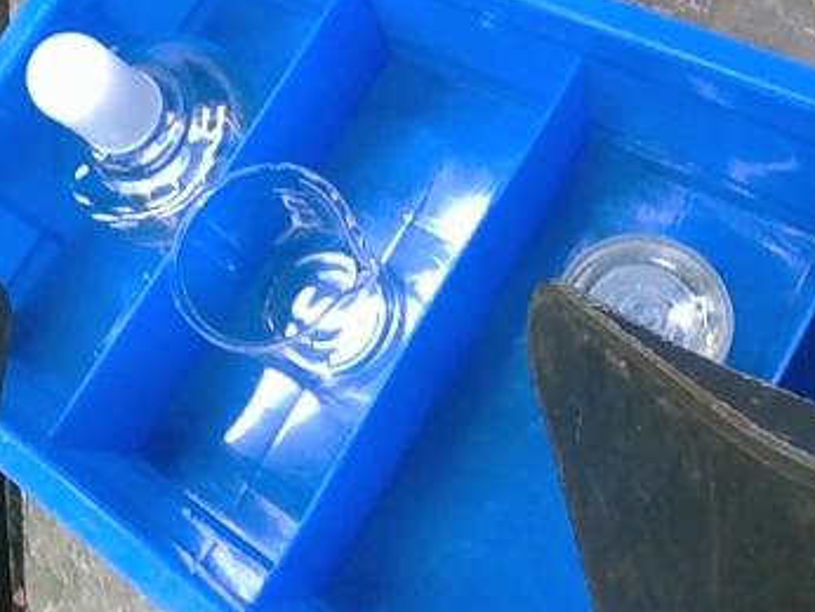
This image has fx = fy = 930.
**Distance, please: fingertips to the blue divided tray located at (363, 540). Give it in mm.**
177mm

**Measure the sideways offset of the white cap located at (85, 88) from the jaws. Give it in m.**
0.055m left

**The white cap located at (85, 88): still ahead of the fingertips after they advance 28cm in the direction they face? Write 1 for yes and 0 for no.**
0

